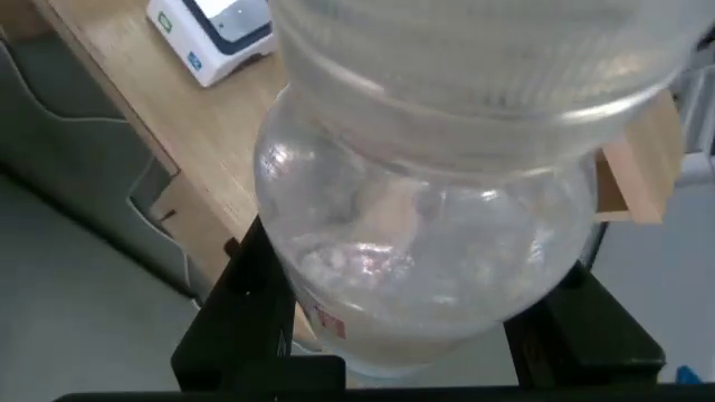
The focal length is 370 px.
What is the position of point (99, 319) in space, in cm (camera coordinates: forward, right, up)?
(95.3, -68.0, -32.5)

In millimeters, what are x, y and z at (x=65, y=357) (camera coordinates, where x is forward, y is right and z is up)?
(910, -738, -407)

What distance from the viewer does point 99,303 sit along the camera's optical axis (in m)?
0.96

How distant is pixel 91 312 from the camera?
0.94 metres

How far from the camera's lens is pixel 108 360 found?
0.96 m

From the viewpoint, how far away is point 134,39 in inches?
15.11

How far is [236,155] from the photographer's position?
434 millimetres

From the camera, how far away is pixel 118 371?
3.166 ft

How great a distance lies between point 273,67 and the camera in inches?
18.19

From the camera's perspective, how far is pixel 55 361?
0.90 metres

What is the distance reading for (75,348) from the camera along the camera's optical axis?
0.92 m
